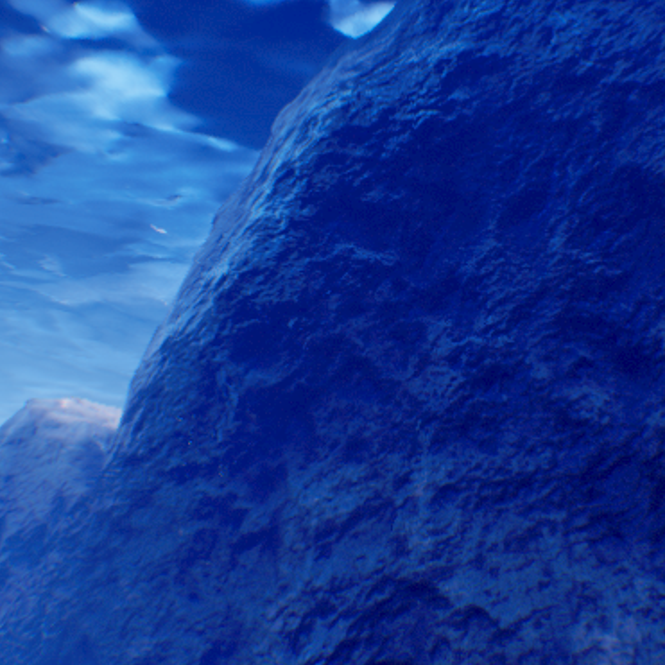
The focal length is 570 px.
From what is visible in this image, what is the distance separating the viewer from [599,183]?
535 cm

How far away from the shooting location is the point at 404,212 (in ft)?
20.6

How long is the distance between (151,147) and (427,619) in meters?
8.67

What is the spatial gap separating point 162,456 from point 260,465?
1.20 m

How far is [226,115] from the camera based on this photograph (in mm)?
9433

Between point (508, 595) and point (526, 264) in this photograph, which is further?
point (526, 264)

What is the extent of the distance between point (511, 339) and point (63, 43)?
7359mm

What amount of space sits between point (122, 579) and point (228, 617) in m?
1.52

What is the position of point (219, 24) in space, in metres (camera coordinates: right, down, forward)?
(-1.53, -4.25, 7.66)

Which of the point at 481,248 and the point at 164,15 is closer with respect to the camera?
the point at 481,248

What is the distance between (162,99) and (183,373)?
4.75m

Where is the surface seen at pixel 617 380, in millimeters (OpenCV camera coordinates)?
(2657, 442, 5108)

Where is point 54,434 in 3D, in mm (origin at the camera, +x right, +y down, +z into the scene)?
(-3745, 1311, 8899)

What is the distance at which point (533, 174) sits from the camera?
18.9 ft

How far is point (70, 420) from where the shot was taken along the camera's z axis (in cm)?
927

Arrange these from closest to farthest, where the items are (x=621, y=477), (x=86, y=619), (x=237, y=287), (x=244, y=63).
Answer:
(x=621, y=477), (x=237, y=287), (x=86, y=619), (x=244, y=63)

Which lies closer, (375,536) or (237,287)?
(375,536)

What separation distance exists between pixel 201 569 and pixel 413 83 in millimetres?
5739

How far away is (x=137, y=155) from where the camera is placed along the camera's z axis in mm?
10552

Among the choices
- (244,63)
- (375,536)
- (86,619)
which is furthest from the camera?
(244,63)

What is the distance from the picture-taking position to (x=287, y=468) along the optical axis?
652cm

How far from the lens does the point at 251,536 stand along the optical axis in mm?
6490

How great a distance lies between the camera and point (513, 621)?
4.81 m
